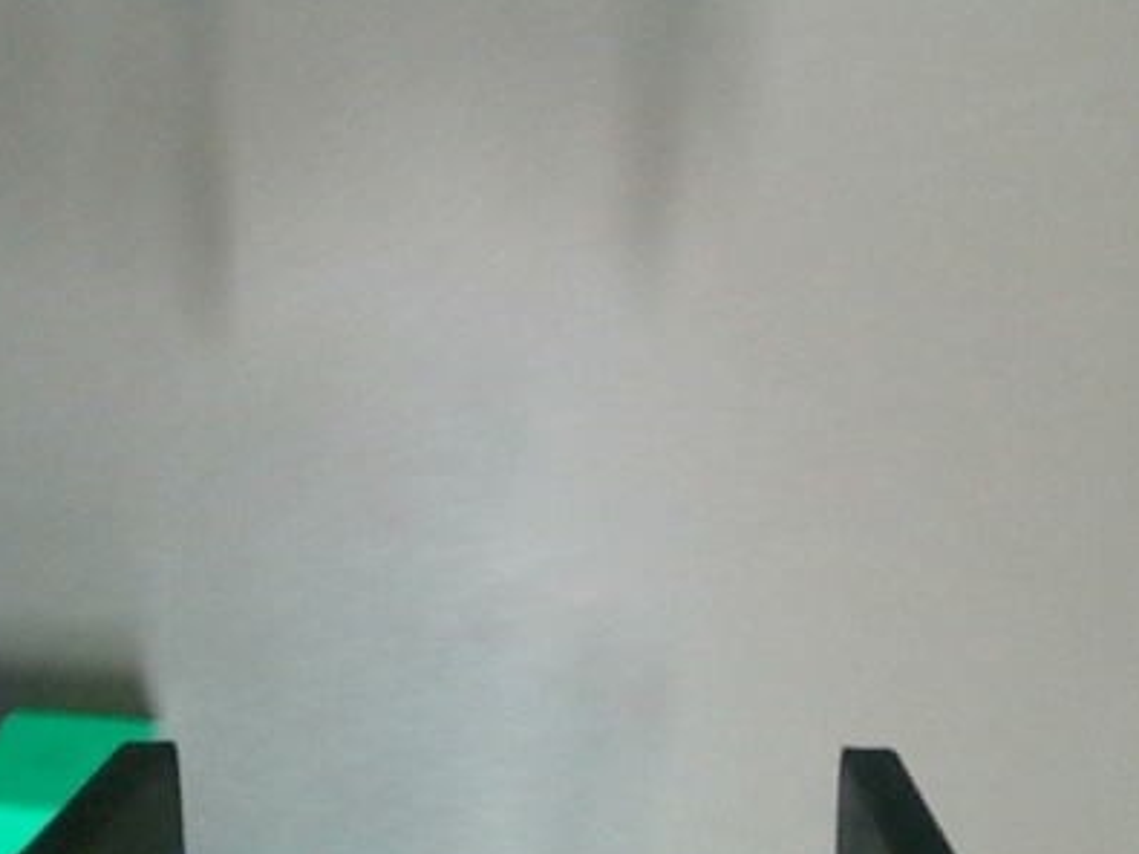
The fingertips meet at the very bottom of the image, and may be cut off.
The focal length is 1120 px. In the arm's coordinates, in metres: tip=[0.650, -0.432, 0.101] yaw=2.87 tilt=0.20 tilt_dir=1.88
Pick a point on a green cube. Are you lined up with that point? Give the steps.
Green cube: at (36, 783)
Spot straight below the gripper: (490, 540)
Offset right in the image: about -0.100 m
Offset up in the image: about -0.038 m
Image right, in the arm's axes = (cos(yaw), sin(yaw)) = (cos(2.87), sin(2.87)) = (-0.963, 0.268)
Image up, in the arm's axes = (-sin(yaw), cos(yaw)) = (-0.268, -0.963)
Move = offset right * image right + offset up * image up = -0.100 * (-0.963, 0.268) + (-0.038) * (-0.268, -0.963) = (0.106, 0.010) m
New position = tip + move = (0.650, -0.432) + (0.106, 0.010) = (0.756, -0.422) m
Distance to move = sqrt(0.106^2 + 0.010^2) = 0.106 m
Lined up (within 0.02 m)? 0.106 >= 0.02, so no
